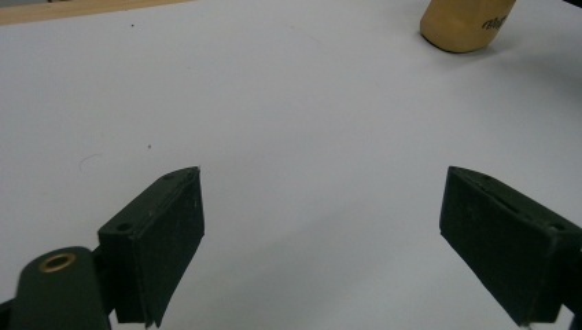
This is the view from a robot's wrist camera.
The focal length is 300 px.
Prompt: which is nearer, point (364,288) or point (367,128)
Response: point (364,288)

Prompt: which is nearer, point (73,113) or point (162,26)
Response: point (73,113)

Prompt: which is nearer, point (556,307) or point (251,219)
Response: point (556,307)

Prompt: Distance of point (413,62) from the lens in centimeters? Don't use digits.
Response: thirty centimetres

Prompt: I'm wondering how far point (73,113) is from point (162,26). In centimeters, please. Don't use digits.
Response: fourteen centimetres

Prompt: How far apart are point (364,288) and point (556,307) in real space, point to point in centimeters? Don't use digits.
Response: ten centimetres

